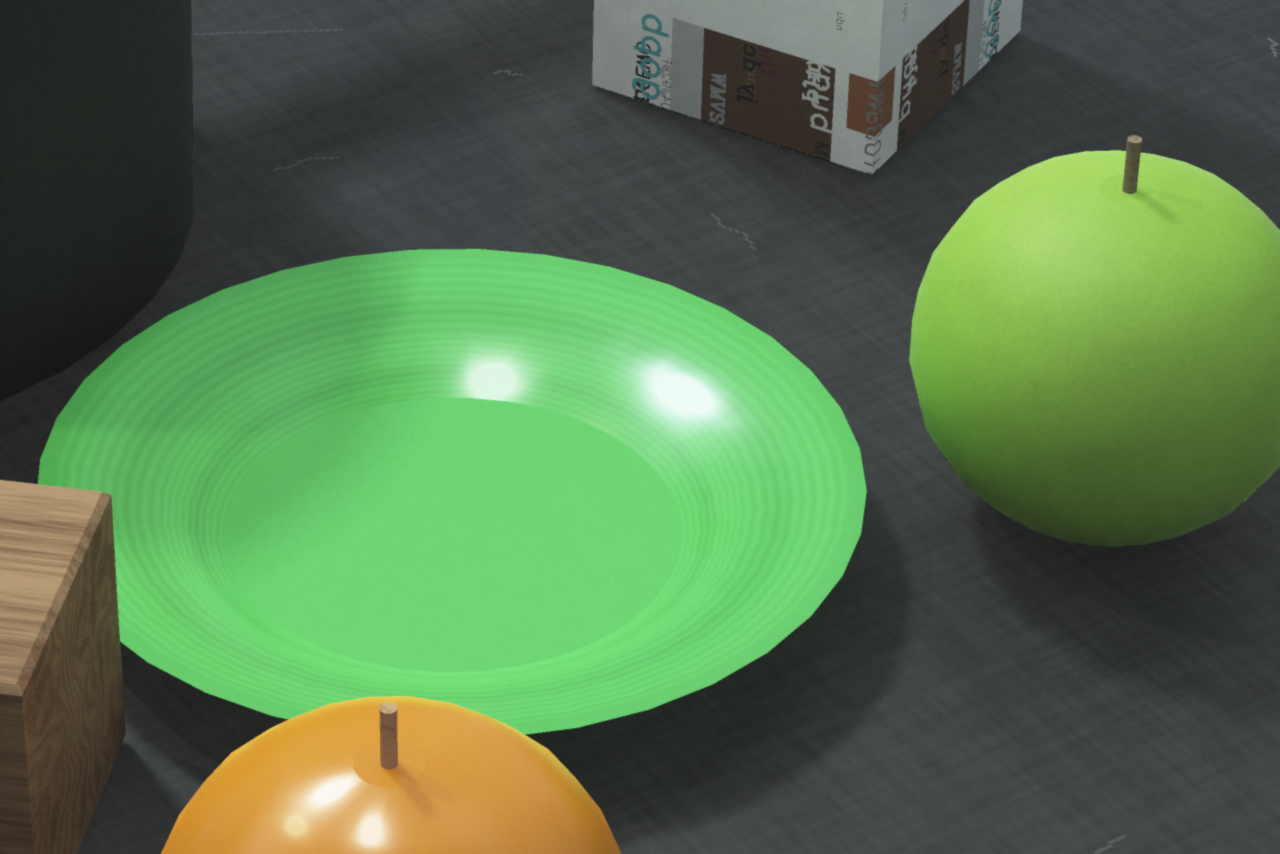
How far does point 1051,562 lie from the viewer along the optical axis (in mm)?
765

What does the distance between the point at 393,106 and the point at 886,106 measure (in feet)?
0.333

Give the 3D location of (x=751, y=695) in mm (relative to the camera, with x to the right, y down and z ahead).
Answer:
(19, 45, 732)

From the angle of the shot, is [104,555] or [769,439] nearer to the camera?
[104,555]

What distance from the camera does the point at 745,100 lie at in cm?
87.3

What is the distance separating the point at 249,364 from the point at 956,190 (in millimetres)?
157

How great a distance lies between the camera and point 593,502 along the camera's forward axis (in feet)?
2.523

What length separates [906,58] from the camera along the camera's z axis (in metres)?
0.863

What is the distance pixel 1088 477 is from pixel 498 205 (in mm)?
167

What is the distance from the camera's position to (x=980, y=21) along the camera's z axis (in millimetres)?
892

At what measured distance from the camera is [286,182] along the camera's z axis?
0.860 meters

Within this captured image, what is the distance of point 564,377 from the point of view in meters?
0.794

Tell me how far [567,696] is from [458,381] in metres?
0.103

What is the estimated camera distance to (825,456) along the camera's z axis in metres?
0.764

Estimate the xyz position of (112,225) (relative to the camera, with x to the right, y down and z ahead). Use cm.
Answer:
(-9.7, -3.7, 80.1)

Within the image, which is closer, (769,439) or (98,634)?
(98,634)

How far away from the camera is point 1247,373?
2.403 ft

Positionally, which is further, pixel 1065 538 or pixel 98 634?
pixel 1065 538

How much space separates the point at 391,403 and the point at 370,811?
19.4cm

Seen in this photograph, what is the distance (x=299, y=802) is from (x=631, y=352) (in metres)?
0.202

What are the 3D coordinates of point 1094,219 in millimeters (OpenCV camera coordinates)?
(77, -35, 737)
